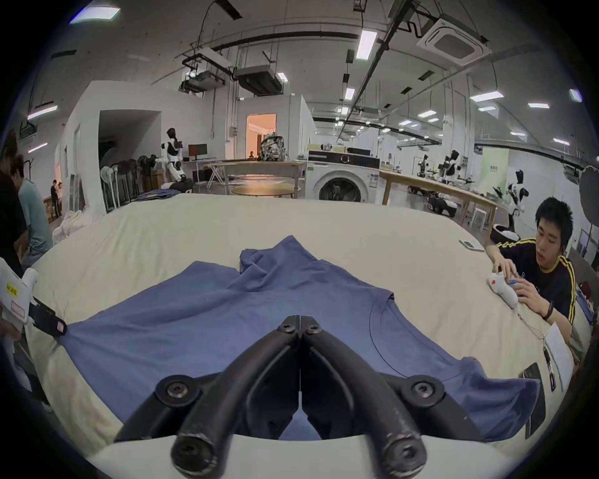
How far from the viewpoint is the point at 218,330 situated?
223 millimetres

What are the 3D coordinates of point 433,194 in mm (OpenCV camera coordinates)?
(3292, -1116, 3471)

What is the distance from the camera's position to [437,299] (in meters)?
0.278

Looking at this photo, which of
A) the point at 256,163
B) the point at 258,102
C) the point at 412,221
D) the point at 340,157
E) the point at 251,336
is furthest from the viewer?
the point at 258,102

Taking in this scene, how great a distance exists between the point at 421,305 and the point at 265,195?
1.521 m

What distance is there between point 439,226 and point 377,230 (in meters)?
0.413

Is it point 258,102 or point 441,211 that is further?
point 258,102

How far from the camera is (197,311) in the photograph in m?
0.246

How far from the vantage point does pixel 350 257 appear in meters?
0.421

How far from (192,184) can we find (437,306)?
428.5 centimetres

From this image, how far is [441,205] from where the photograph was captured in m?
3.076

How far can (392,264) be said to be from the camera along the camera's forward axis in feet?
1.306

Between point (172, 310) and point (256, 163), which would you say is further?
point (256, 163)

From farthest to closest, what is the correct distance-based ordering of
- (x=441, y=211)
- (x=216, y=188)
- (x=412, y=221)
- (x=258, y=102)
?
(x=258, y=102)
(x=216, y=188)
(x=441, y=211)
(x=412, y=221)

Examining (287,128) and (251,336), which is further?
(287,128)

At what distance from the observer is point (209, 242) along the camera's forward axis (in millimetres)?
450

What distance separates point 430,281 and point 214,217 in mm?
716

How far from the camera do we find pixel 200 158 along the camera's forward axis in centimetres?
467.2

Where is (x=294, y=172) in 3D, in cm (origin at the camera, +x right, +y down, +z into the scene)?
(-4.2, -60.1, 150.6)

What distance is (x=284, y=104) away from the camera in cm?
492.2

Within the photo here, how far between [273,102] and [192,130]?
9.426ft

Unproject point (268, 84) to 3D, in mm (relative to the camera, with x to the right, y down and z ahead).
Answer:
(-943, -4734, 3999)

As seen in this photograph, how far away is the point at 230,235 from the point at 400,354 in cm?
49.0
